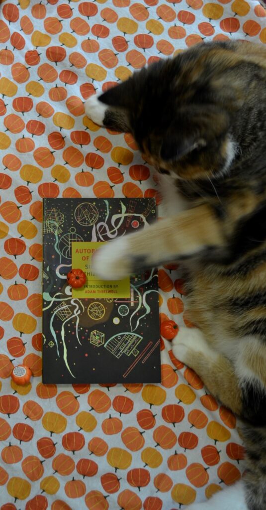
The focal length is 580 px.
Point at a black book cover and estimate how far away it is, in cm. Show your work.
Location: (96, 319)
Edge pixels: (87, 198), (105, 382)
Span in the image = sqrt((105 - 87)**2 + (382 - 198)**2) = 185 px
Actual span ~ 20.2 cm
Depth = focal length * actual span / span in the image = 580 * 20.2 / 185 = 63.3 cm
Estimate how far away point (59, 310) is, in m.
0.64
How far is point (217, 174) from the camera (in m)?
0.55
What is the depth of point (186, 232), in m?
0.58
